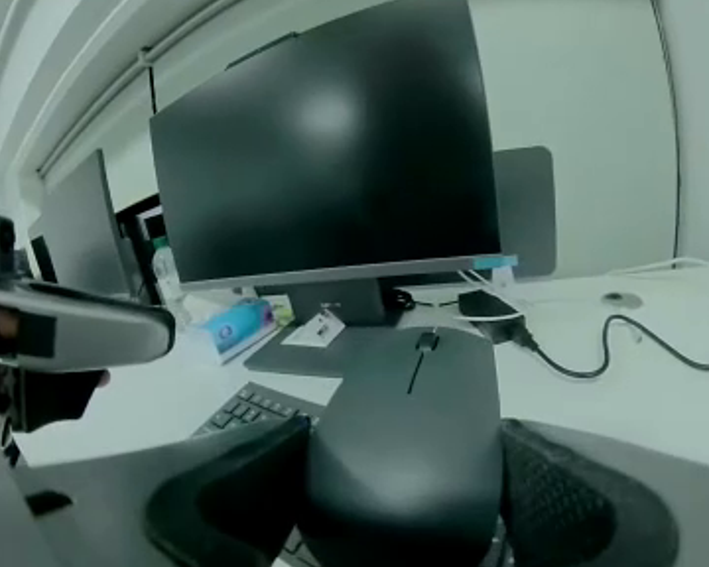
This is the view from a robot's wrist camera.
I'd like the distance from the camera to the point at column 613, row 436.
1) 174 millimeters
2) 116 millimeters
1
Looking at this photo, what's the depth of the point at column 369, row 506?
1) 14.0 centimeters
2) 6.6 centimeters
2
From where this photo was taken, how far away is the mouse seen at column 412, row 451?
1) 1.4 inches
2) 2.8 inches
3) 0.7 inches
2
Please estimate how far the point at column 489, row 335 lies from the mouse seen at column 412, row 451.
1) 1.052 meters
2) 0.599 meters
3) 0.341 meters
3
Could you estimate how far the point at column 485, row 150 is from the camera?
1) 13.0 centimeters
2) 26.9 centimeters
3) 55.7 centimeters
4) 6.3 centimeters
2
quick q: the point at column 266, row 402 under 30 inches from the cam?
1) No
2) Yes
2
